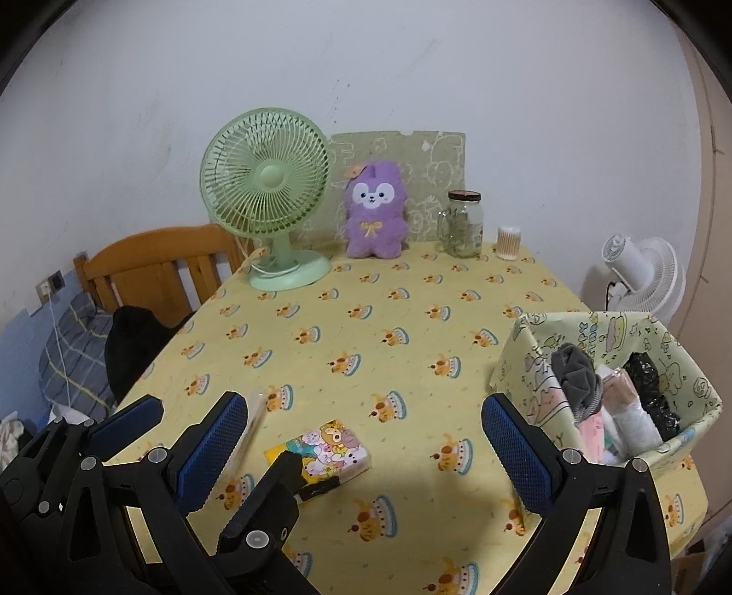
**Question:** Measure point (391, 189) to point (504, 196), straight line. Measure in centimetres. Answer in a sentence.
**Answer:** The real-world distance between point (391, 189) and point (504, 196) is approximately 29.7 cm.

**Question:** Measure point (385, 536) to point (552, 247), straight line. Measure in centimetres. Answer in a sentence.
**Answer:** The real-world distance between point (385, 536) and point (552, 247) is approximately 78.7 cm.

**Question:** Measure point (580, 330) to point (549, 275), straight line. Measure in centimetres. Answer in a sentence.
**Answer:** The real-world distance between point (580, 330) and point (549, 275) is approximately 35.2 cm.

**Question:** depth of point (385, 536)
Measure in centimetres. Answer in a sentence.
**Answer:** The camera depth at point (385, 536) is 15.0 cm.

